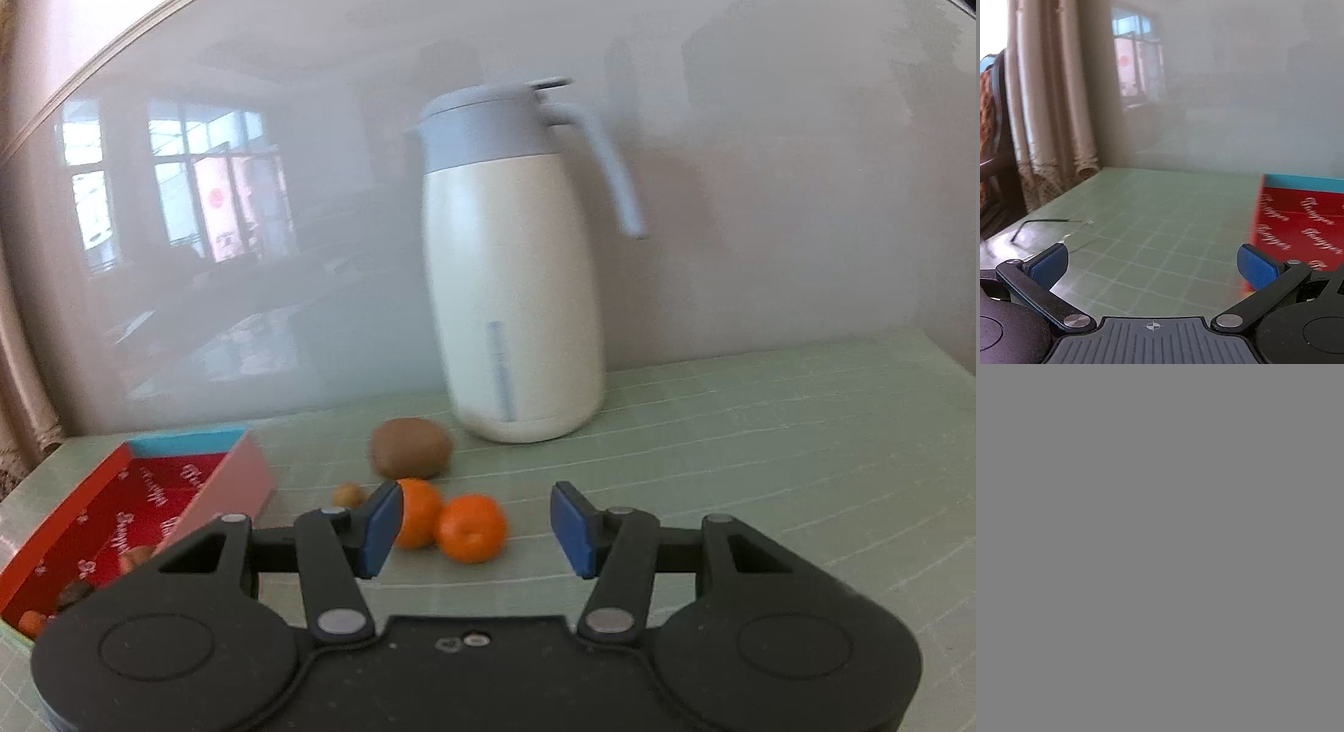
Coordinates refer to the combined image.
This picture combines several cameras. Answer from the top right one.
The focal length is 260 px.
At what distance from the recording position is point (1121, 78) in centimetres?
57.9

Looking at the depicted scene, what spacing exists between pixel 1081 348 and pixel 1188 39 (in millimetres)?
553

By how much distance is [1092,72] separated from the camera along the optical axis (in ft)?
1.991

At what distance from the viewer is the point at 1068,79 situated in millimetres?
551

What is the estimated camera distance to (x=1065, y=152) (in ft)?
2.037

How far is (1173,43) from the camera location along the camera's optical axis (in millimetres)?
499

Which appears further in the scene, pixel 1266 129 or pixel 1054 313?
pixel 1266 129

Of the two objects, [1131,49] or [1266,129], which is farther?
[1131,49]

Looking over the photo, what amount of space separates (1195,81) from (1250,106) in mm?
125

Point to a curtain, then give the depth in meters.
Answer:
(1046,81), 0.549 meters

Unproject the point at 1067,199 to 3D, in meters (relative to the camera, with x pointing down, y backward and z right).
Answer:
(0.033, -0.456, -0.173)

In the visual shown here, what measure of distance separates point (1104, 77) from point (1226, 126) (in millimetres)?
318

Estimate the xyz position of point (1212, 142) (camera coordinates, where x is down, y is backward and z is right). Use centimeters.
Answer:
(-8.2, -53.9, 10.8)

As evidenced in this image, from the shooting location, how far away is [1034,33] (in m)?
0.483

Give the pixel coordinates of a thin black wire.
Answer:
[1055,220]

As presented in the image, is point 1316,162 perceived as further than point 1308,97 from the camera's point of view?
Yes

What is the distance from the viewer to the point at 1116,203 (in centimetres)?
42.7

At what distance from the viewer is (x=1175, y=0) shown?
1.508 feet

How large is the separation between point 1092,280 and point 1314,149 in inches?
17.79
